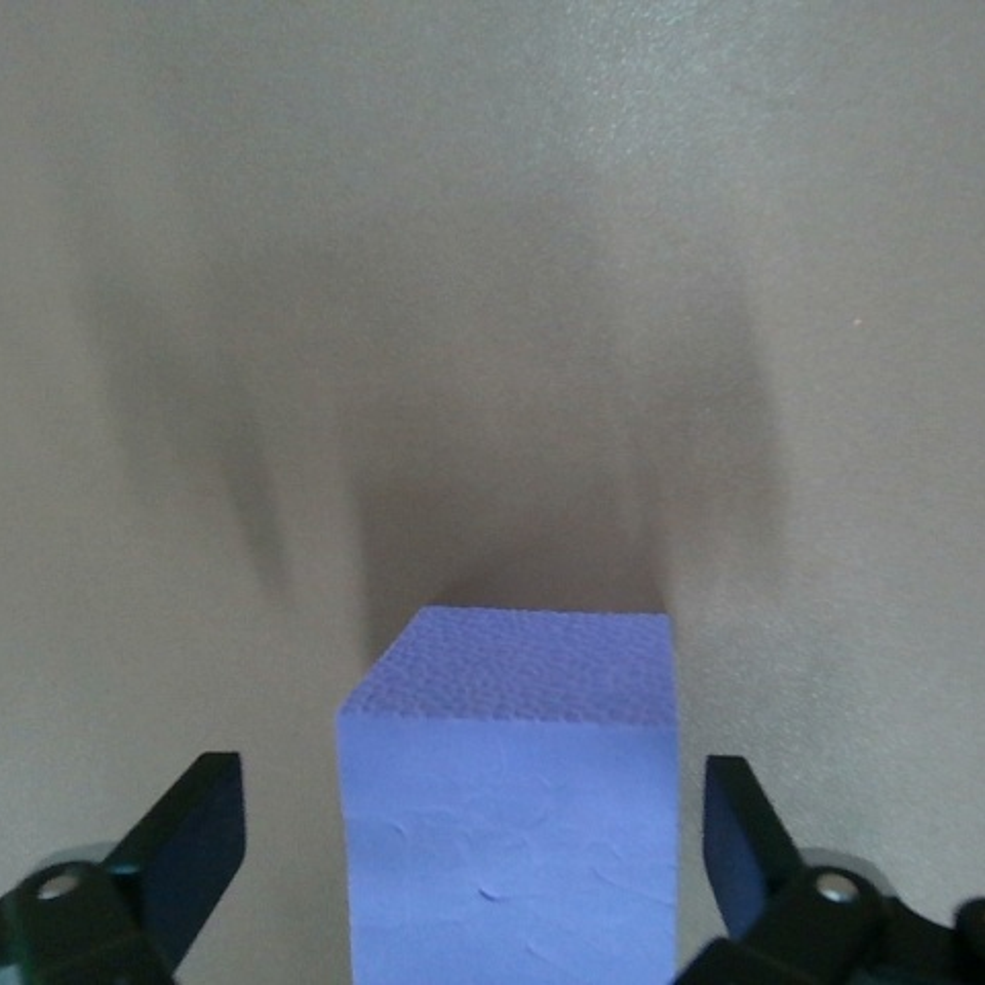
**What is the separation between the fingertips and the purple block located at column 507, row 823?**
Looks like 0.028 m.

